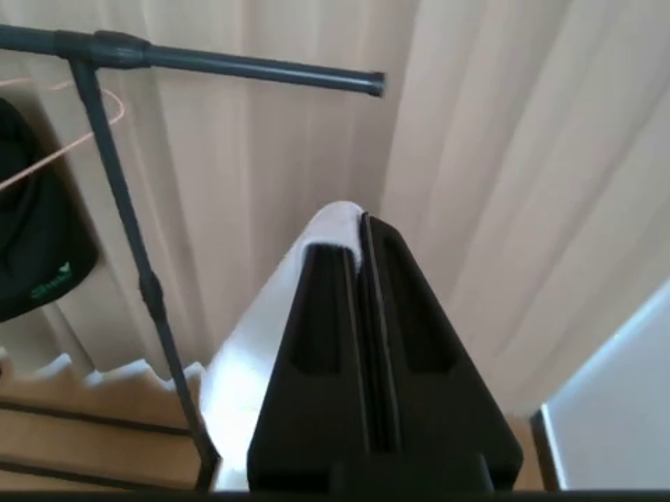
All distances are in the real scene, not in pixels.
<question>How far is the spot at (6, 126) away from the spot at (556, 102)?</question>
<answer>81.3 cm.</answer>
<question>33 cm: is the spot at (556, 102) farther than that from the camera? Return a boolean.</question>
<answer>True</answer>
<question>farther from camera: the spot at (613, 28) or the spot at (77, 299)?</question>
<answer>The spot at (77, 299).</answer>
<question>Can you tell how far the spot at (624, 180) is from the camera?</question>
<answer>73.6 cm.</answer>
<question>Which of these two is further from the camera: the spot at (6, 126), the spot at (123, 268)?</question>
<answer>The spot at (123, 268).</answer>
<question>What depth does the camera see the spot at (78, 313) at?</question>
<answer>119.3 cm.</answer>
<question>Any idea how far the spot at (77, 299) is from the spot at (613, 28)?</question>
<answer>123.6 cm.</answer>
